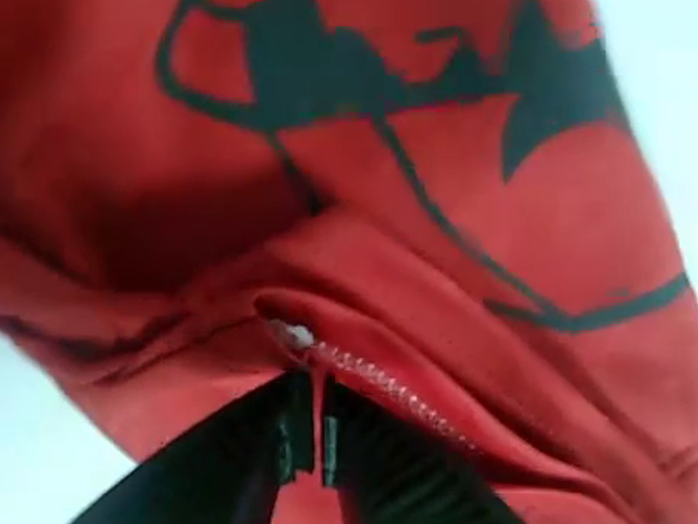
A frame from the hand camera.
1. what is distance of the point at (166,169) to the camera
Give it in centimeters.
Measured from the camera, the point at (166,169) is 14 centimeters away.
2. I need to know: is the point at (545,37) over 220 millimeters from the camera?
no
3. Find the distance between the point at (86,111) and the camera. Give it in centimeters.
The distance from the camera to the point at (86,111) is 14 centimeters.
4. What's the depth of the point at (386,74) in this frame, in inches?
From the lens, the point at (386,74) is about 6 inches away.
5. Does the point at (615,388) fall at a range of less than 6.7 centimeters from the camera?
no
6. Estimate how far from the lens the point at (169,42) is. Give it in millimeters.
Measured from the camera, the point at (169,42) is 136 millimeters away.
